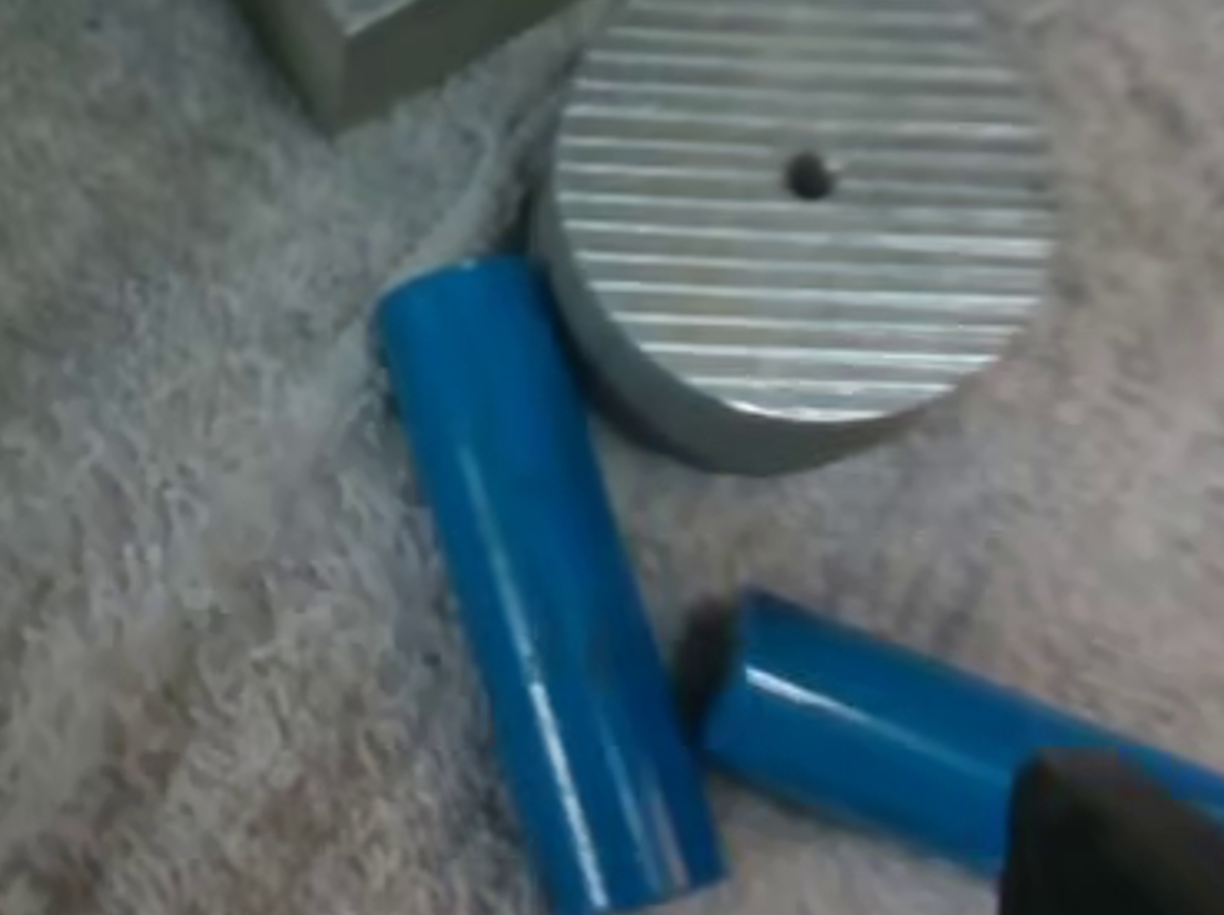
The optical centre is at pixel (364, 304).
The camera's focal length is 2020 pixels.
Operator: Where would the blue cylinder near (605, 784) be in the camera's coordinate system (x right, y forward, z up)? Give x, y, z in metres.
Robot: (0.023, 0.190, -0.045)
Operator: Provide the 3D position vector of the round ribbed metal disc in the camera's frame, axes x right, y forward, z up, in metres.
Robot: (0.042, 0.195, 0.008)
